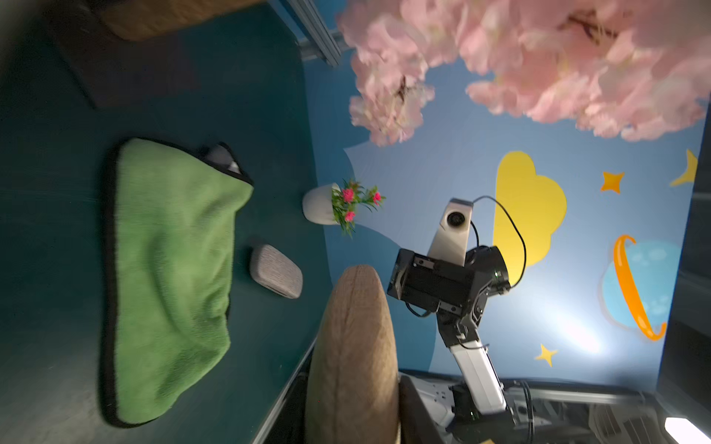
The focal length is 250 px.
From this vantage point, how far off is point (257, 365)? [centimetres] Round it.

41

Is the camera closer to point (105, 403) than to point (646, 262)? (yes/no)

yes

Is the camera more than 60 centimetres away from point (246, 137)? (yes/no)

no

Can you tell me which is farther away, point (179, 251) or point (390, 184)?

point (390, 184)

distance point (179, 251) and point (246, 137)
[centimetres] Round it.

22

